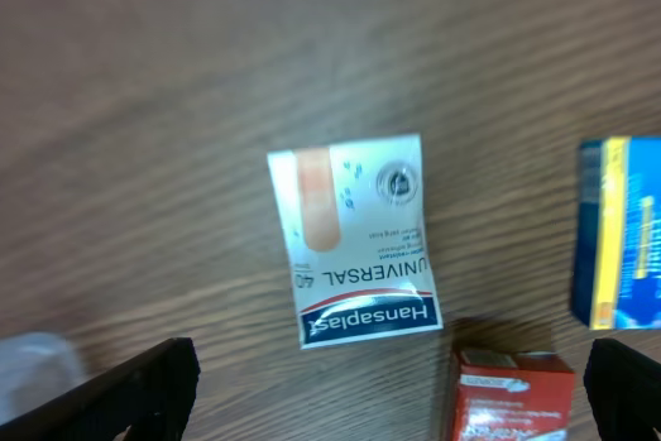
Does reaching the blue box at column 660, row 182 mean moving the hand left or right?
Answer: right
